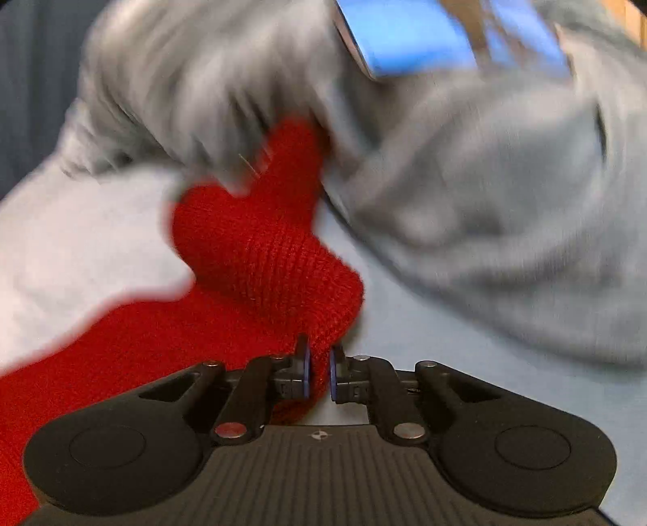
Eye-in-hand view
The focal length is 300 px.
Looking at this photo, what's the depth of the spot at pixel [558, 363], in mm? About 154 millimetres.
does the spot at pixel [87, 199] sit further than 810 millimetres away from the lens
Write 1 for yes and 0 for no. 0
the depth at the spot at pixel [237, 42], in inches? It's about 8.8 inches away.
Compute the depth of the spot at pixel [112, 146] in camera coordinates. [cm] 40.0 centimetres.
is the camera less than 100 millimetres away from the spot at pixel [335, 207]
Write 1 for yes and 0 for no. 0
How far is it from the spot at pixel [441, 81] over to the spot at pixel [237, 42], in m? My estimate is 0.203 metres.
